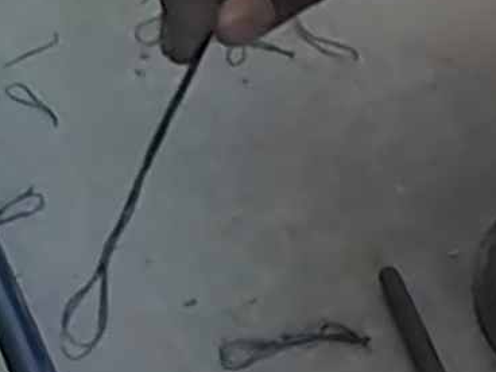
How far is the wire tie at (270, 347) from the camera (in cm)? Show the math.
Edge pixels: (220, 365), (369, 336)
True size: about 6.3 cm
Size in pixels = sqrt((369 - 220)^2 + (365 - 336)^2) = 152 px
Focal length: about 1050 px
Depth = focal length * true size / size in pixels = 1050 * 6.3 / 152 = 43.5 cm
